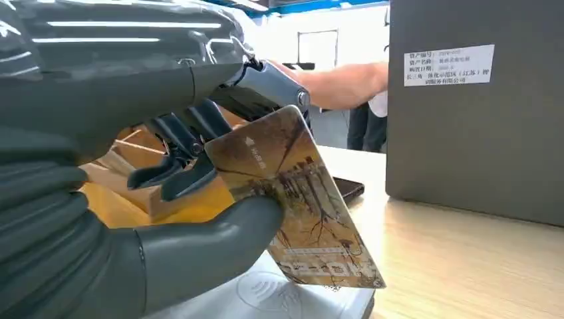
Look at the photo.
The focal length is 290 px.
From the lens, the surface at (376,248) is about 23.3 cm away.
